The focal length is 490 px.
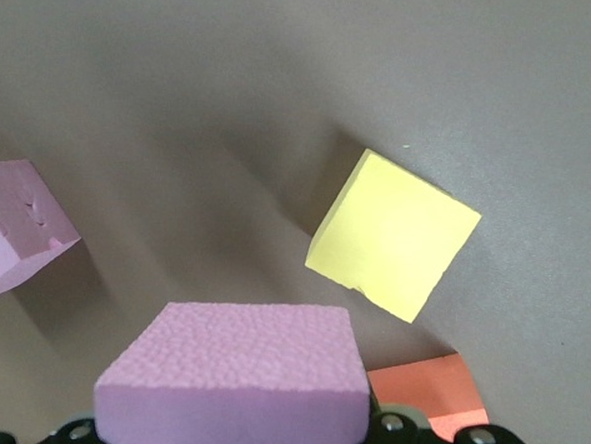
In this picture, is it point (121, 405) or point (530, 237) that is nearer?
point (121, 405)

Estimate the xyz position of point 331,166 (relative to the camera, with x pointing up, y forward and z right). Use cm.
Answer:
(3.2, 28.1, 2.1)

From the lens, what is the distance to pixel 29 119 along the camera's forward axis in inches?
11.78

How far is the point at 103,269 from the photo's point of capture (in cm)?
30.9

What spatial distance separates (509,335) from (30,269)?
0.941ft

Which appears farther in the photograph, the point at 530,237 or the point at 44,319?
the point at 44,319

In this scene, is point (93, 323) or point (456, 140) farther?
point (93, 323)

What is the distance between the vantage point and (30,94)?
0.972 feet

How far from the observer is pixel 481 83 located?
26.3 centimetres

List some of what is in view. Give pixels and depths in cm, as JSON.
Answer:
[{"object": "matte pink foam cube", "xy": [231, 395], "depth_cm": 10.9}]

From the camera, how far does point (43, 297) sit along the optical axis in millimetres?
317

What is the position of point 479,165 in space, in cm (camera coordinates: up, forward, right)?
(3.2, 27.0, 10.2)

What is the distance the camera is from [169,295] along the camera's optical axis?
0.306 m

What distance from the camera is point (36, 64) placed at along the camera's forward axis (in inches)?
11.53

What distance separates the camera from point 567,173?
0.869 ft

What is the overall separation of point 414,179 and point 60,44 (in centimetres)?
22.9

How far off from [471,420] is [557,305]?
0.294 feet

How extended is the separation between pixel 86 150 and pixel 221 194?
9.1cm
